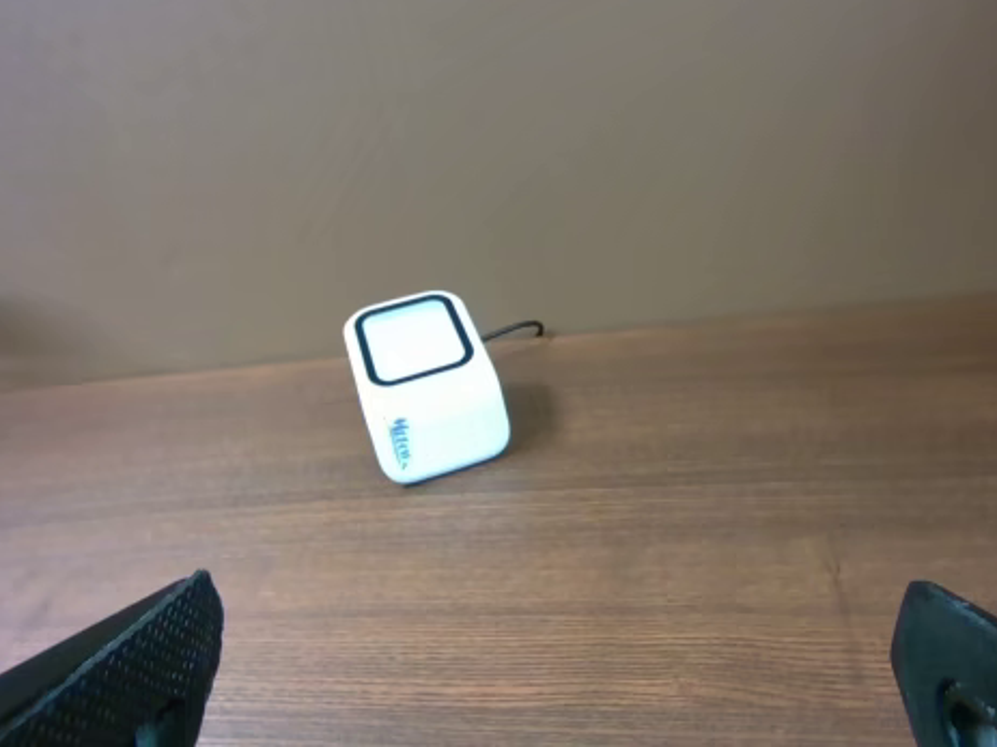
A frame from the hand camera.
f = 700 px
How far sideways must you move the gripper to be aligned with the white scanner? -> left: 3 in
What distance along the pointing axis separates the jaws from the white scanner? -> approx. 13 in
